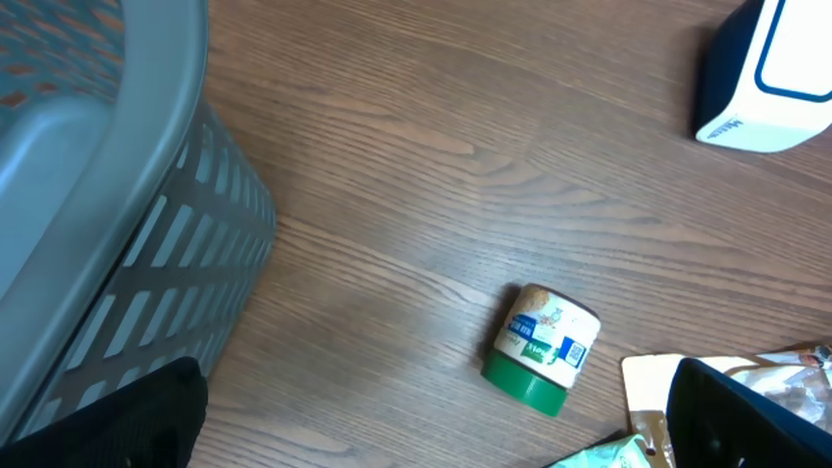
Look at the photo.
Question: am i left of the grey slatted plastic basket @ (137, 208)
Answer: no

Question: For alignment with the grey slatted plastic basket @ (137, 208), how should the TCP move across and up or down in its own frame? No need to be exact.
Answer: 7 cm to the left; 3 cm up

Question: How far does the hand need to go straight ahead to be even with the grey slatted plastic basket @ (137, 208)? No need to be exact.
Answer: 2 cm

